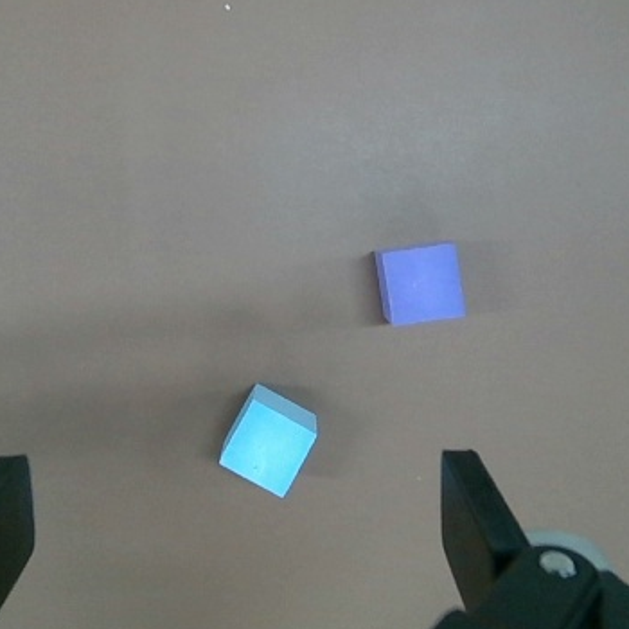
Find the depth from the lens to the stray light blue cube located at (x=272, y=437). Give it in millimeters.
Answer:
559 mm.
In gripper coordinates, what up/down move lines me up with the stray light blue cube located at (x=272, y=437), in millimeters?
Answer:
Down: 167 mm.
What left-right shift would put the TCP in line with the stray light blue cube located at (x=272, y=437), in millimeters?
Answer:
Right: 6 mm.
